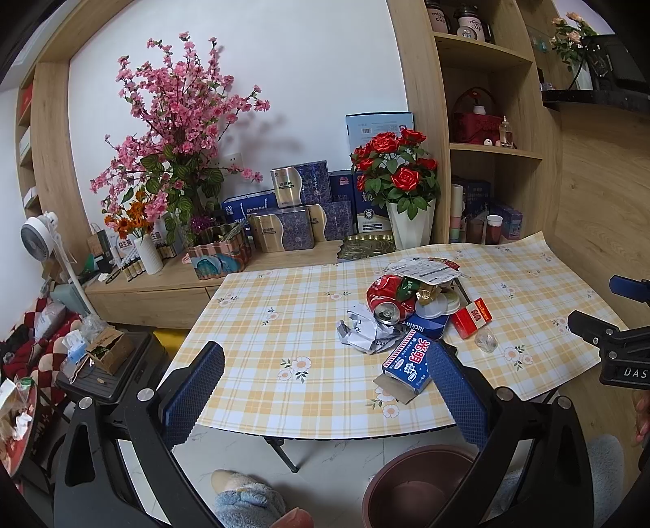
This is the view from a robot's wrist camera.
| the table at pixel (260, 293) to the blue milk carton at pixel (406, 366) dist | 46.6 cm. |
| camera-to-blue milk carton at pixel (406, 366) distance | 36.9 cm. |
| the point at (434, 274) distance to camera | 42.8 cm. |
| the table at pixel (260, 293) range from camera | 70.1 cm. |
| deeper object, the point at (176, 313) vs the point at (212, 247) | The point at (176, 313). |
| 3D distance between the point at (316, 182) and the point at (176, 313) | 82.9 cm. |
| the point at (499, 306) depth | 49.5 cm. |
